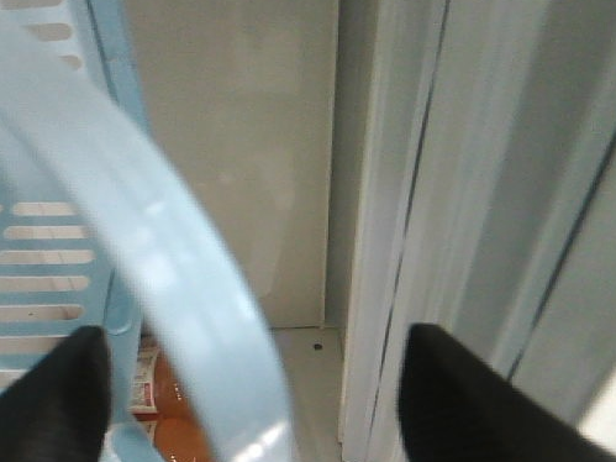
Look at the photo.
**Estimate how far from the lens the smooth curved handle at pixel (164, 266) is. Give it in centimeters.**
8.1 cm

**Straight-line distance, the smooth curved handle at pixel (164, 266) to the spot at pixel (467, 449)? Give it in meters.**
0.051 m

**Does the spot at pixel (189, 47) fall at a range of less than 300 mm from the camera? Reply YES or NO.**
NO

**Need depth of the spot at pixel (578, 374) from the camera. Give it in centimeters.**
12.8 cm

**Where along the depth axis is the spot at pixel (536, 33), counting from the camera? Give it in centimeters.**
12.1 cm

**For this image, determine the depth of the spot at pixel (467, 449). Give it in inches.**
3.6 in

